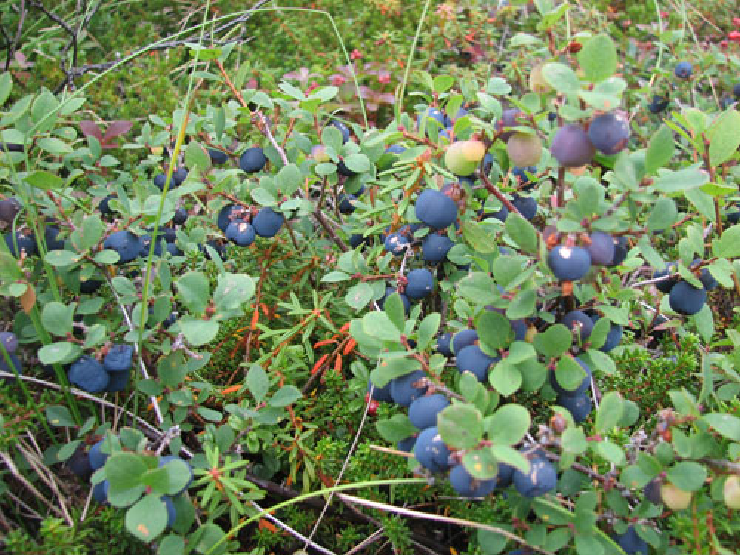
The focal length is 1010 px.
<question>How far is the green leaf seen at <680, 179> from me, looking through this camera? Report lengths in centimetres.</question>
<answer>23.5 cm</answer>
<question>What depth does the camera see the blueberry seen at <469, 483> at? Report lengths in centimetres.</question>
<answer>22.2 cm</answer>
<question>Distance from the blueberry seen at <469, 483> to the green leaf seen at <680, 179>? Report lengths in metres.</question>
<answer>0.086 m</answer>
